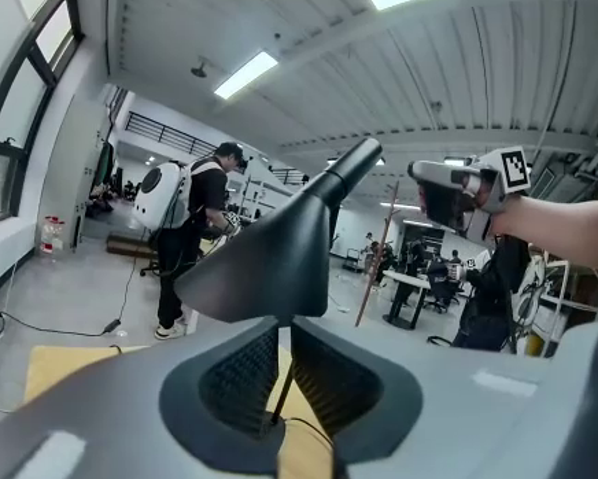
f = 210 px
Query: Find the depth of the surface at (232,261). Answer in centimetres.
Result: 17.0 cm.
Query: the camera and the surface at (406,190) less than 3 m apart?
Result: No.
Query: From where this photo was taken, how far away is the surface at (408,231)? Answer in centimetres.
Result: 539.0 cm.
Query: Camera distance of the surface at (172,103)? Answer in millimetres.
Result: 2833 mm.
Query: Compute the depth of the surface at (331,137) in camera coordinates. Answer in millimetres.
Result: 3594 mm.
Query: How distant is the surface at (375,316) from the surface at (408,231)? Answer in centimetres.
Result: 308.6 cm.
